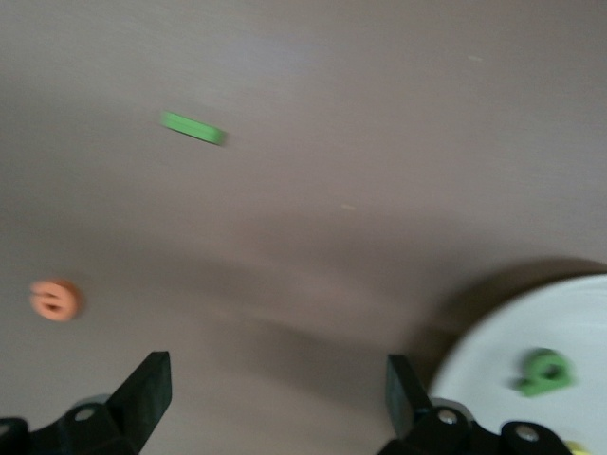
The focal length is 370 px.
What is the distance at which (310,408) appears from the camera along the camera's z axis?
0.246 meters

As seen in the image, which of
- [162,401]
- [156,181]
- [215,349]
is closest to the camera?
[162,401]

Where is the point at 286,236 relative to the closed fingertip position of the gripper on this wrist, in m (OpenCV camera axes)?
(-0.001, -0.055, 0.058)

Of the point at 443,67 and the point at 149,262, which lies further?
the point at 149,262

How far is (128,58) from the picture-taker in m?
0.204

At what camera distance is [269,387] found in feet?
0.802

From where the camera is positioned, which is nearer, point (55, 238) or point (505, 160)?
point (505, 160)

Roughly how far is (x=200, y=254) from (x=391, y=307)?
123mm

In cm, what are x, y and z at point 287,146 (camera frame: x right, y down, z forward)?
(-1.0, -4.7, 21.0)

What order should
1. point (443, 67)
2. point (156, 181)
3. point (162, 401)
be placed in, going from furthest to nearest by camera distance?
point (156, 181) → point (443, 67) → point (162, 401)

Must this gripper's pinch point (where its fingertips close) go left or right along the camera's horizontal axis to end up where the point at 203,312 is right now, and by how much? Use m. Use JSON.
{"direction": "left", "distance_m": 0.055}

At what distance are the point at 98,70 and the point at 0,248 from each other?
131 mm

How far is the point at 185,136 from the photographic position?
21.2cm

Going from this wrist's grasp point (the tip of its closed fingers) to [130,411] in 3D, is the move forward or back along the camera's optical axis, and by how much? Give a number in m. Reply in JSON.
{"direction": "back", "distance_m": 0.048}

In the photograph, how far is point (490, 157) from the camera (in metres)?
0.206

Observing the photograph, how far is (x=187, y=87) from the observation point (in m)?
0.206

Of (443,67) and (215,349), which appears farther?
(215,349)

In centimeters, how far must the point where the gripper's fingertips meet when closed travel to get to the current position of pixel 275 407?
10.4

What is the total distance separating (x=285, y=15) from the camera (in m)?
0.196

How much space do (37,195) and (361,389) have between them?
0.784 ft

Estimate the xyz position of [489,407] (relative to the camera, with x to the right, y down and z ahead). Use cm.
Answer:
(11.7, 11.4, 23.2)

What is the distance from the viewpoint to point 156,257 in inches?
9.00

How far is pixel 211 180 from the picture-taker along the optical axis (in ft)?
0.711

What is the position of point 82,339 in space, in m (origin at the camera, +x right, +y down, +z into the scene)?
(-0.149, 0.074, 0.244)

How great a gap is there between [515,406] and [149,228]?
25.6cm

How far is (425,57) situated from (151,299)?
0.217m

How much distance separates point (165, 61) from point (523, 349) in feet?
0.888
